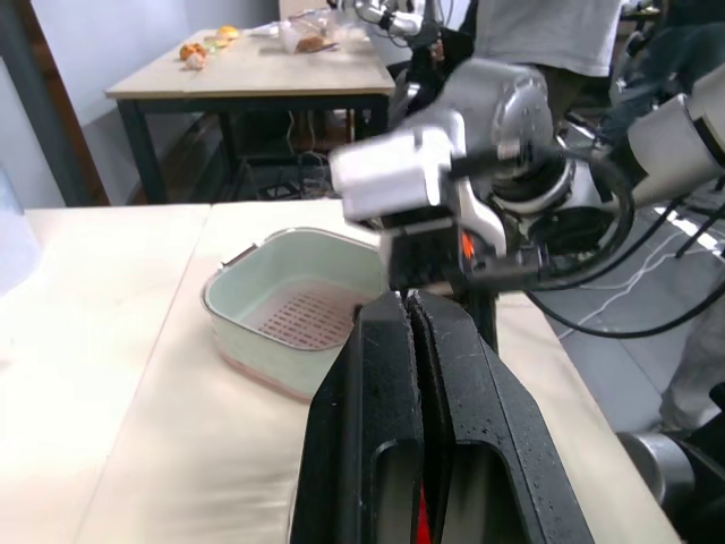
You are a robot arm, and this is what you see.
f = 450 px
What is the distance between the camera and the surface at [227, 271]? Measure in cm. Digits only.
39.5
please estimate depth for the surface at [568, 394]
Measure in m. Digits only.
0.365
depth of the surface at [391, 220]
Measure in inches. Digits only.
7.4
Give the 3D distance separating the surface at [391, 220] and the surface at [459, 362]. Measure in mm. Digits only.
125
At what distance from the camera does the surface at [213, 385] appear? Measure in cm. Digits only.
37.8
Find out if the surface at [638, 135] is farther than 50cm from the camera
No
